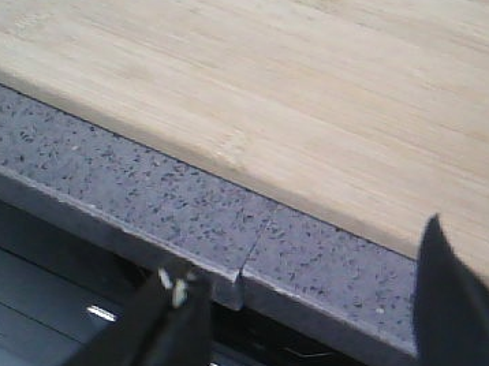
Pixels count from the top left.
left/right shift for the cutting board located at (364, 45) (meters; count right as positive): 0.031
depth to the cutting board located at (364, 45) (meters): 0.349
